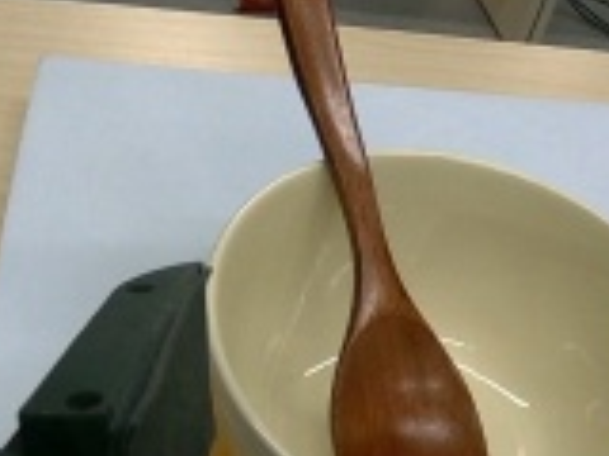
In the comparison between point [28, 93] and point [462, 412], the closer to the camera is point [462, 412].
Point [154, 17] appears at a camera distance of 437 millimetres.
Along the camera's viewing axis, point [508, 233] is 233 millimetres out.
